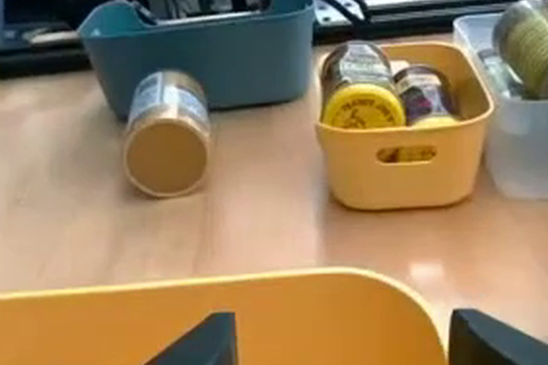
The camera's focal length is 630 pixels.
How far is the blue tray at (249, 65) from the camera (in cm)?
53.6
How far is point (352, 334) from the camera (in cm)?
22.5
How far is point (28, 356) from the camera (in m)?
0.24
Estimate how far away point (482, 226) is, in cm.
36.9
